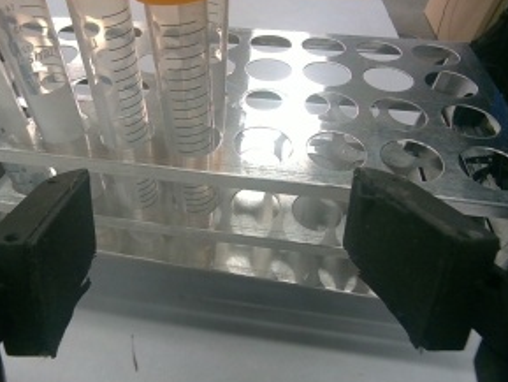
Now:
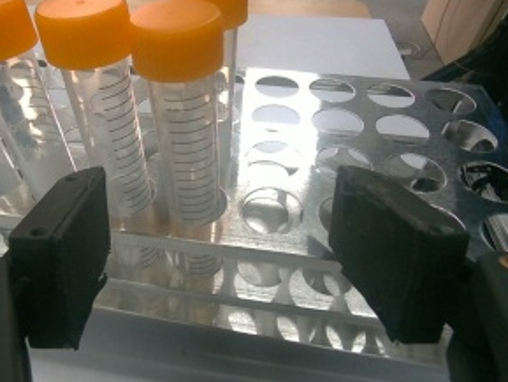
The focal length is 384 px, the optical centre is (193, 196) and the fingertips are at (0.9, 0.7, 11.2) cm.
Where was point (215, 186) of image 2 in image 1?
[209, 120]
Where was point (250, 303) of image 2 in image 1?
[245, 239]
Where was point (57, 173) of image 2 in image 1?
[61, 107]
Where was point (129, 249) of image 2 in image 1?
[128, 182]
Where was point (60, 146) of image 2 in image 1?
[64, 81]
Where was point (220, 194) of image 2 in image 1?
[215, 131]
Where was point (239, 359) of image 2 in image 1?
[236, 302]
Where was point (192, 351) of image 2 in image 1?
[190, 295]
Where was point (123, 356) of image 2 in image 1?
[124, 298]
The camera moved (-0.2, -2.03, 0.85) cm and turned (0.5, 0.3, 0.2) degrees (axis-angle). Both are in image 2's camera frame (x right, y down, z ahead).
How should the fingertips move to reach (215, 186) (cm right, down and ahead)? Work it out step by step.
Same point in image 1: (209, 120)
Lens distortion: small
With the camera's turn undone = (209, 120) rotated by (-0.5, -0.3, -0.2) degrees = (207, 123)
Disparity in y = 123 - 186 = -63 px
Pixels from centre = 123 - 196 = -73 px
Depth = (focal length · move down - pixels from centre · move ahead) / disparity = (384 · (-2.03) - (-73) · 0.85) / (-63) = (-779.52 - (-62.05)) / (-63) = -717.47 / (-63) = 11.4 cm
Right of the camera = (x - centre x) · depth / focal length = (215 - 193) · 11.4 / 384 = 0.7 cm
Down from the camera = (y - centre y) · depth / focal length = (186 - 196) · 11.4 / 384 = -0.3 cm
Offset = (right, down, depth) - fingertips = (0.7, -0.3, 11.4) - (0.9, 0.7, 11.2) = (-0.2, -1.0, 0.2) cm
Would closing now pinch that exact spot? yes
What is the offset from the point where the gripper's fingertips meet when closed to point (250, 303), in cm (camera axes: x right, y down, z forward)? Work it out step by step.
Same point in image 1: (245, 239)
Lens distortion: small
With the camera's turn undone = (245, 239) rotated by (-0.5, -0.3, -0.2) degrees = (243, 242)
Disparity in y = 242 - 303 = -61 px
Pixels from centre = 242 - 196 = 46 px
Depth = (focal length · move down - pixels from centre · move ahead) / disparity = (384 · (-2.03) - 46 · 0.85) / (-61) = (-779.52 - 39.1) / (-61) = -818.62 / (-61) = 13.4 cm
Right of the camera = (x - centre x) · depth / focal length = (250 - 193) · 13.4 / 384 = 2.0 cm
Down from the camera = (y - centre y) · depth / focal length = (303 - 196) · 13.4 / 384 = 3.7 cm
Offset = (right, down, depth) - fingertips = (2.0, 3.7, 13.4) - (0.9, 0.7, 11.2) = (1.1, 3.0, 2.2) cm
Would closing now pinch that exact spot? no
